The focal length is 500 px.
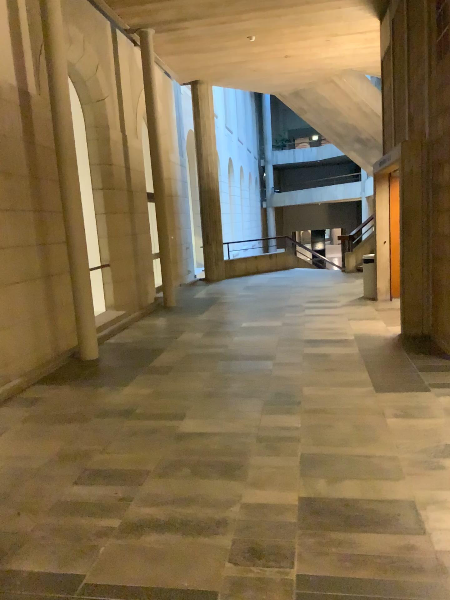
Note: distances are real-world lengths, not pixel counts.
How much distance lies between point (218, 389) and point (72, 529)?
2.11m

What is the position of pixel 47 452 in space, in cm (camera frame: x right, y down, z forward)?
(-122, 110, 346)

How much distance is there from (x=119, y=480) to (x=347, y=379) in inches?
90.5

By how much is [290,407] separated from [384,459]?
1016 millimetres

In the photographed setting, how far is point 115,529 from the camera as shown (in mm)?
2516

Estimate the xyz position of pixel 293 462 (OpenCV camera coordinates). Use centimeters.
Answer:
(42, 103, 307)

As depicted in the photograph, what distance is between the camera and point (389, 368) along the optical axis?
15.4ft

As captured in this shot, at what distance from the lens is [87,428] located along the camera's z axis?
3.81 meters

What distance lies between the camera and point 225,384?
15.1 feet

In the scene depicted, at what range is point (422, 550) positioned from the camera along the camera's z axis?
2.21 metres

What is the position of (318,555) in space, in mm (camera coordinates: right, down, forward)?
(422, 1166, 2225)

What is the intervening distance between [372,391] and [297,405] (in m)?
0.68

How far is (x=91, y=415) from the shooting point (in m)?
4.09

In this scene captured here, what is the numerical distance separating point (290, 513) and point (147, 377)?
2.67 metres

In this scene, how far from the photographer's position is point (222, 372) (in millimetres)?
4938

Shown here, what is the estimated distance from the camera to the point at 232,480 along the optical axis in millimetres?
2906

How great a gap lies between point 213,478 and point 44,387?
2.61 metres

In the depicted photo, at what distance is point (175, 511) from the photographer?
8.67ft
